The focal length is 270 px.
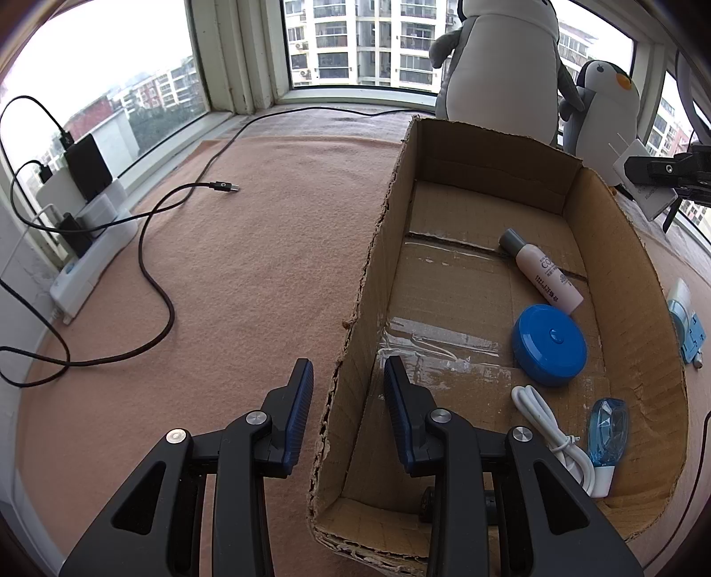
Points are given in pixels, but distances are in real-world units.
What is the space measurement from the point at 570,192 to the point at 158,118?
21.06 inches

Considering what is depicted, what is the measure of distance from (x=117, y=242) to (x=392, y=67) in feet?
1.584

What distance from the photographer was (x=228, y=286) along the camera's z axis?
0.169 m

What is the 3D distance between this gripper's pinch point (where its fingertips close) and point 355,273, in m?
0.063

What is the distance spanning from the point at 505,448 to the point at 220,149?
0.412 m

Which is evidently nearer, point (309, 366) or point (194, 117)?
point (309, 366)

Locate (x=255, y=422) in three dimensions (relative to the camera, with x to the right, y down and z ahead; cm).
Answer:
(-2.9, 3.8, 7.4)

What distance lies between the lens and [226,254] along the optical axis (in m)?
0.185

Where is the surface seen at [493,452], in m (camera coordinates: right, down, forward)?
(0.042, 0.046, 0.063)

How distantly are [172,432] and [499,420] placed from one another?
136 mm

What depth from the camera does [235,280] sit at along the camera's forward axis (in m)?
0.171

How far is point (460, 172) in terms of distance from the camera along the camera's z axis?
208 mm

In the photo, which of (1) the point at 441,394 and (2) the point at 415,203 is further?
(2) the point at 415,203

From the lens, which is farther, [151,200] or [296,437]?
[151,200]

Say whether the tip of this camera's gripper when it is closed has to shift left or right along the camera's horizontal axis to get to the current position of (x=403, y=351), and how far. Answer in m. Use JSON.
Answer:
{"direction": "right", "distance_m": 0.027}

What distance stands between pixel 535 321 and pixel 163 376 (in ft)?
0.710

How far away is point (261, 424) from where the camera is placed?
7.3 cm

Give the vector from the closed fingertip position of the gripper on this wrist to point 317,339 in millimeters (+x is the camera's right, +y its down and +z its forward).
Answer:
(-17, -12, 15)

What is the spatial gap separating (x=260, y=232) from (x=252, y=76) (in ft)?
1.278

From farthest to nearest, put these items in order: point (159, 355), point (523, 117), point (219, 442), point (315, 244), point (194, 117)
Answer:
point (194, 117) → point (523, 117) → point (315, 244) → point (159, 355) → point (219, 442)

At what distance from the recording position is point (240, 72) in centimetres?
32.5

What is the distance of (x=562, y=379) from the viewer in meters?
0.103

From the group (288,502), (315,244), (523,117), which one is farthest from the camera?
(523,117)

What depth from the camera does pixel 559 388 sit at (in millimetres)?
112

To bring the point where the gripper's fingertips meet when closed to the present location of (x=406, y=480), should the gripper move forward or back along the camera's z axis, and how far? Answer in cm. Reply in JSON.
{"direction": "back", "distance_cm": 3.3}

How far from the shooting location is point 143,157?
27.5 cm

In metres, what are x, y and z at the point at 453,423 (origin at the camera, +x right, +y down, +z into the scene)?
(0.031, 0.038, 0.072)
